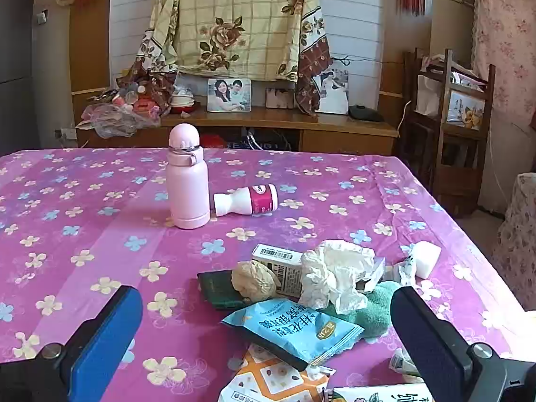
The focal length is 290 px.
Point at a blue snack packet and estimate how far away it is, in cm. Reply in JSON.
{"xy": [293, 330], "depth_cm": 25.7}
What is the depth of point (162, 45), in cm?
136.8
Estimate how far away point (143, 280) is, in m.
0.361
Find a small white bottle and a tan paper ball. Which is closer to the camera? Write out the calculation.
Small white bottle: at (248, 200), depth ≈ 49.9 cm
Tan paper ball: at (253, 280), depth ≈ 30.4 cm
Depths: 30.4 < 49.9
Closer to the camera: tan paper ball
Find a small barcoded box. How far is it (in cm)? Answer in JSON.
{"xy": [279, 260], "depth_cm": 33.4}
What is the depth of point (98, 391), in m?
0.065
